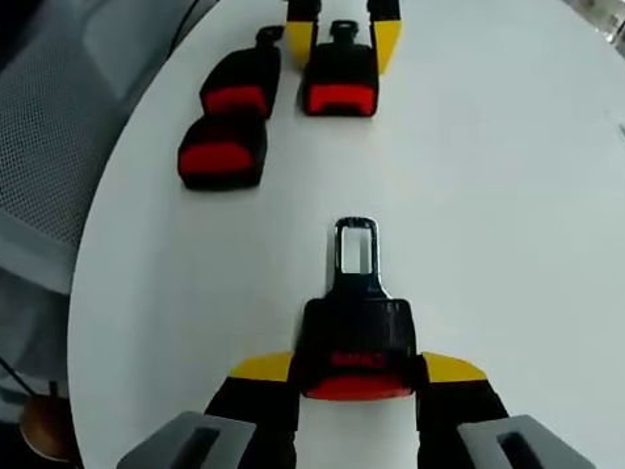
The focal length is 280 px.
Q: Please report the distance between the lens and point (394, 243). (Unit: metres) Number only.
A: 0.156
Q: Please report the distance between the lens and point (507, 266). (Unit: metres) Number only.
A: 0.145
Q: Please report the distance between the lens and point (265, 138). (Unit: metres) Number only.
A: 0.167
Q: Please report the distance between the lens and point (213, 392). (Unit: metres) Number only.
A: 0.131
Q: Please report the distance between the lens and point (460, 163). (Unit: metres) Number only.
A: 0.173
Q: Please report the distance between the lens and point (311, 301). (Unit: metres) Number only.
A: 0.133
